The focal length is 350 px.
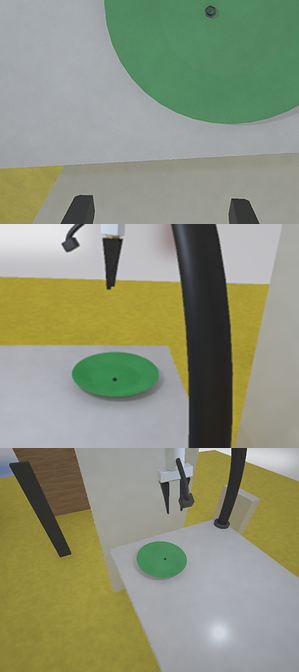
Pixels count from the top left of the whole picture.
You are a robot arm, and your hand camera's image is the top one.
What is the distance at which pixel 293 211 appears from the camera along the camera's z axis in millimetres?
734

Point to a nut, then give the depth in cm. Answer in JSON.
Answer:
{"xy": [209, 15], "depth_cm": 33.5}

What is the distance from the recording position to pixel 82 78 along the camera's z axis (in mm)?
407

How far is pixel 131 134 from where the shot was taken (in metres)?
0.440

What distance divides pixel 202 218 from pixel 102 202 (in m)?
0.261

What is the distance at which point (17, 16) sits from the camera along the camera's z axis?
0.380 meters

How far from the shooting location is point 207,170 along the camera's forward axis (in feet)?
2.957

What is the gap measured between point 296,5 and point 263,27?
3.5 cm

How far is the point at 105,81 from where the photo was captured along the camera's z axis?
0.404 m

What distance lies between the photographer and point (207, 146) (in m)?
0.429

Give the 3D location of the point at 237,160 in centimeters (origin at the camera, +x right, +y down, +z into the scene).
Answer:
(23.2, 12.8, 91.0)

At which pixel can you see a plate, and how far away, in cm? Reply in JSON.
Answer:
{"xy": [236, 46], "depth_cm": 35.0}

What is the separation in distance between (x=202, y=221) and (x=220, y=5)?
0.556 metres

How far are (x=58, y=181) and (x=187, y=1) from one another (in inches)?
30.81

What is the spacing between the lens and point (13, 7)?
0.375 metres

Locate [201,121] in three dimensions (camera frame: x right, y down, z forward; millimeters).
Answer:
(61, 11, 411)
